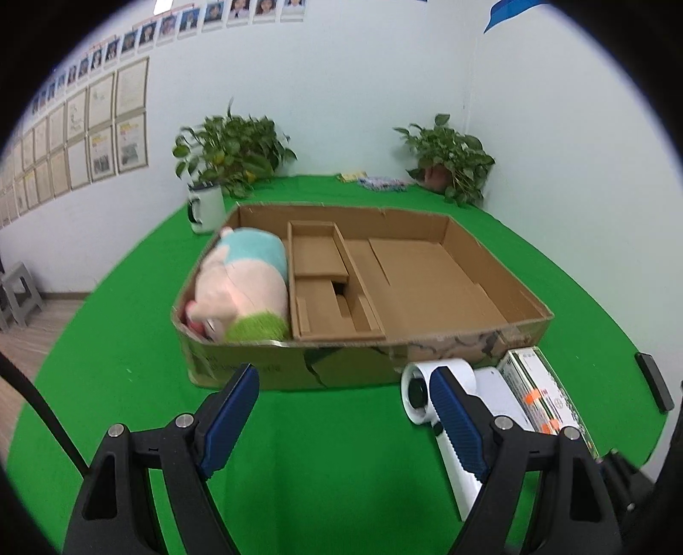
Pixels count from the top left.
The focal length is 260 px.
Question: Could you estimate how far point (296, 422) is from the camera? Round it. Reply in plain English.
Answer: Its depth is about 0.22 m.

Question: In this image, which is closer: point (561, 369) or point (468, 114)? Reply in plain English.
Answer: It looks like point (561, 369) is nearer.

Question: Locate the plush toy with one point.
Answer: (239, 286)

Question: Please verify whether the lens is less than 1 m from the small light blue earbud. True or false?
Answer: I can't see the small light blue earbud here.

Question: How far away from the viewer does the green cloth located at (128, 299) sit? Round it. Reply in plain English.
Answer: Roughly 0.33 m from the viewpoint.

Question: From the camera, how far is the white mug? Round it. Reply in plain English.
Answer: The camera is 0.52 m from the white mug.

